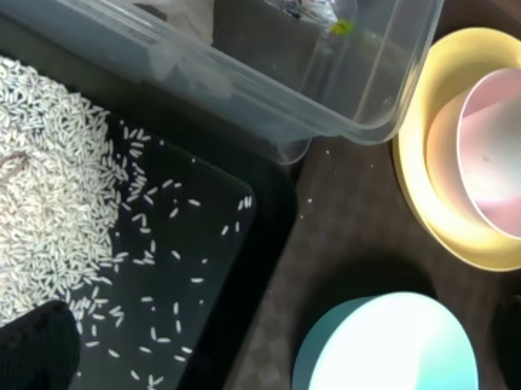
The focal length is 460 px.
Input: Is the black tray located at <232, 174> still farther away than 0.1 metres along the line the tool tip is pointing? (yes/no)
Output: yes
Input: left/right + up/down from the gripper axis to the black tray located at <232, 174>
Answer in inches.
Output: left 1.2; down 2.4
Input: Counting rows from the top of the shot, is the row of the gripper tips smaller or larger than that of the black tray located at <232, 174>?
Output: larger
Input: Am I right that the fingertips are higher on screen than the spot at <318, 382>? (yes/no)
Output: yes
